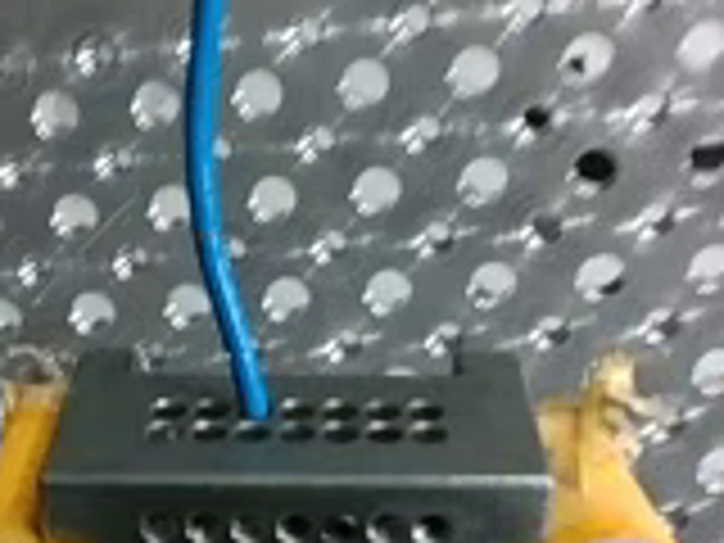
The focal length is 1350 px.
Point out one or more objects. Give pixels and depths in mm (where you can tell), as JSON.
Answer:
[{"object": "blue cable", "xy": [205, 88]}, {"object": "grey connector", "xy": [287, 450], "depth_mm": 113}]

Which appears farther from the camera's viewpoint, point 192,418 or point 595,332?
point 595,332

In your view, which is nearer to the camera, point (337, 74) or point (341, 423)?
point (341, 423)

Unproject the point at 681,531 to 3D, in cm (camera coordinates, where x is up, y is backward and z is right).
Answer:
(-5.1, -26.7, 6.3)

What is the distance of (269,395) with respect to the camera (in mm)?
120

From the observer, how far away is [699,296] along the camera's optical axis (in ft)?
0.838

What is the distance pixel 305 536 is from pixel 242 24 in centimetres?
15.8

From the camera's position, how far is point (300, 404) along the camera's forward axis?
12.0 cm

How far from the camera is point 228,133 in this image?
25.8 centimetres

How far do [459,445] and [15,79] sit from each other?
0.564 ft

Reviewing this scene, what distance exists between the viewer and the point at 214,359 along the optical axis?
10.67 inches

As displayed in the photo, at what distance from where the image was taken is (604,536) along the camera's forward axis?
0.113 meters

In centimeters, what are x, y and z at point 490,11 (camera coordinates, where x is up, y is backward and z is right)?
(4.6, -24.7, 2.3)

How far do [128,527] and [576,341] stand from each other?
0.528 ft

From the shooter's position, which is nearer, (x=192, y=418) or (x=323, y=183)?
(x=192, y=418)

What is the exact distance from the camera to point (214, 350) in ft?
0.886

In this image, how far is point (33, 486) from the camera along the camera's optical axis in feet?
0.380

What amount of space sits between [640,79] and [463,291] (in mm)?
50
